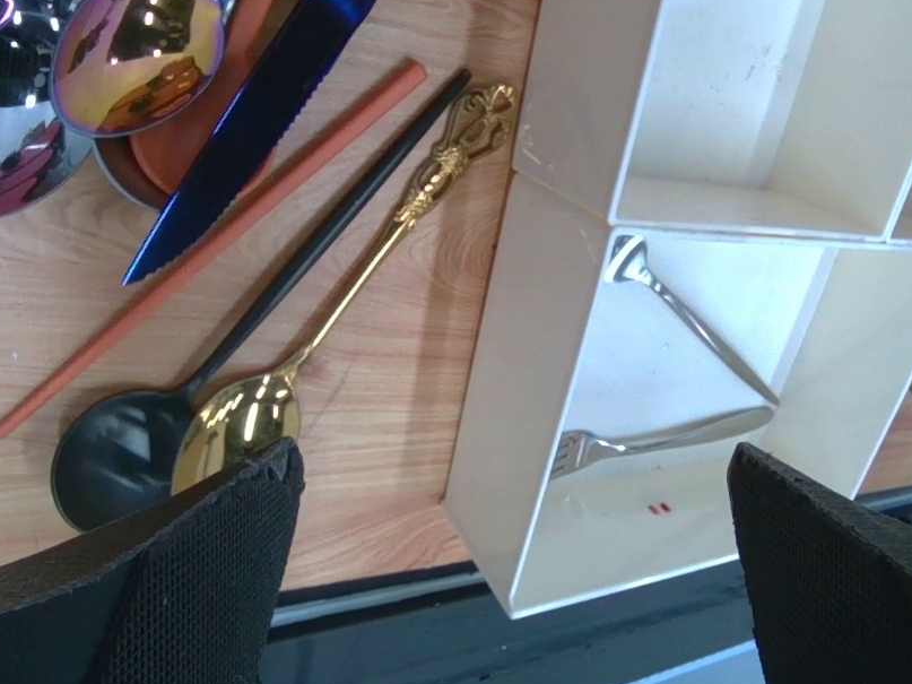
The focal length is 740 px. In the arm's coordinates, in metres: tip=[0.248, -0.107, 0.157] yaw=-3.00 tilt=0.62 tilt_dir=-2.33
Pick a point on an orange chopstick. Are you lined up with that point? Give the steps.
Orange chopstick: pixel (209, 245)
Spot straight below the gripper: (314, 240)
Offset right in the image ≈ -0.035 m
Offset up in the image ≈ 0.003 m
Image right, in the arm's axes = (cos(yaw), sin(yaw)) = (cos(-3.00), sin(-3.00)) = (-0.990, -0.141)
Image up, in the arm's axes = (-sin(yaw), cos(yaw)) = (0.141, -0.990)
Move = offset right · image right + offset up · image up = -0.035 · (-0.990, -0.141) + 0.003 · (0.141, -0.990) = (0.035, 0.002) m
New position = tip + move = (0.248, -0.107) + (0.035, 0.002) = (0.283, -0.105) m
Distance to move = √(0.035² + 0.002²) = 0.035 m
Lined up (within 0.02 m)? 0.035 ≥ 0.02, so no
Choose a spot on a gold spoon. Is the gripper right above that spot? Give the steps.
Gold spoon: pixel (234, 423)
Spot straight below the gripper: (314, 240)
Offset right in the image ≈ -0.039 m
Offset up in the image ≈ -0.065 m
Image right, in the arm's axes = (cos(yaw), sin(yaw)) = (cos(-3.00), sin(-3.00)) = (-0.990, -0.141)
Image up, in the arm's axes = (-sin(yaw), cos(yaw)) = (0.141, -0.990)
Move = offset right · image right + offset up · image up = -0.039 · (-0.990, -0.141) + (-0.065) · (0.141, -0.990) = (0.029, 0.070) m
New position = tip + move = (0.248, -0.107) + (0.029, 0.070) = (0.277, -0.037) m
Distance to move = √(0.029² + 0.070²) = 0.076 m
Lined up (within 0.02 m)? 0.076 ≥ 0.02, so no
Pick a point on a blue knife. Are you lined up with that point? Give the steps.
Blue knife: pixel (259, 111)
Spot straight below the gripper: (314, 240)
Offset right in the image ≈ -0.016 m
Offset up in the image ≈ 0.049 m
Image right, in the arm's axes = (cos(yaw), sin(yaw)) = (cos(-3.00), sin(-3.00)) = (-0.990, -0.141)
Image up, in the arm's axes = (-sin(yaw), cos(yaw)) = (0.141, -0.990)
Move = offset right · image right + offset up · image up = -0.016 · (-0.990, -0.141) + 0.049 · (0.141, -0.990) = (0.023, -0.046) m
New position = tip + move = (0.248, -0.107) + (0.023, -0.046) = (0.271, -0.153) m
Distance to move = √(0.023² + (-0.046)²) = 0.051 m
Lined up (within 0.02 m)? 0.051 ≥ 0.02, so no
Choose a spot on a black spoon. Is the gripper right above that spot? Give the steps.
Black spoon: pixel (121, 448)
Spot straight below the gripper: (314, 240)
Offset right in the image ≈ -0.077 m
Offset up in the image ≈ -0.057 m
Image right, in the arm's axes = (cos(yaw), sin(yaw)) = (cos(-3.00), sin(-3.00)) = (-0.990, -0.141)
Image up, in the arm's axes = (-sin(yaw), cos(yaw)) = (0.141, -0.990)
Move = offset right · image right + offset up · image up = -0.077 · (-0.990, -0.141) + (-0.057) · (0.141, -0.990) = (0.068, 0.067) m
New position = tip + move = (0.248, -0.107) + (0.068, 0.067) = (0.316, -0.040) m
Distance to move = √(0.068² + 0.067²) = 0.095 m
Lined up (within 0.02 m)? 0.095 ≥ 0.02, so no
